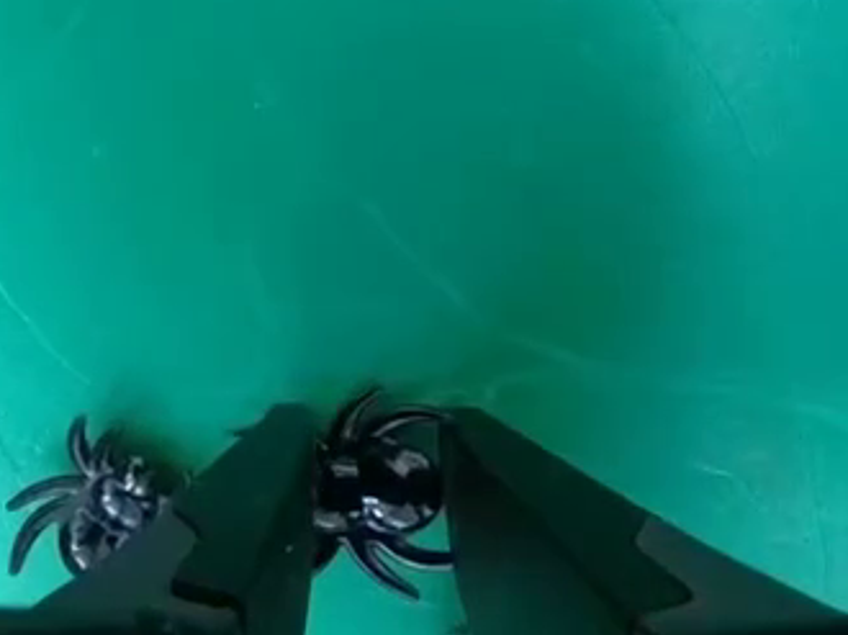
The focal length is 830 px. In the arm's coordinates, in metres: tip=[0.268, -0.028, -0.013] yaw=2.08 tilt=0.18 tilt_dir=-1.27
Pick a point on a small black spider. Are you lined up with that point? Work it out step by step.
Small black spider: at (381, 476)
Spot straight below the gripper: (388, 440)
Offset right in the image: about 0.000 m
Offset up in the image: about 0.001 m
Image right, in the arm's axes = (cos(yaw), sin(yaw)) = (cos(2.08), sin(2.08)) = (-0.487, 0.873)
Image up, in the arm's axes = (-sin(yaw), cos(yaw)) = (-0.873, -0.487)
Move = offset right * image right + offset up * image up = 0.000 * (-0.487, 0.873) + 0.001 * (-0.873, -0.487) = (-0.001, 0.000) m
Target = tip + move = (0.268, -0.028) + (-0.001, 0.000) = (0.267, -0.028) m
Distance to move = sqrt((-0.001)^2 + 0.000^2) = 0.001 m
Lined up (within 0.02 m)? 0.001 < 0.02, so yes
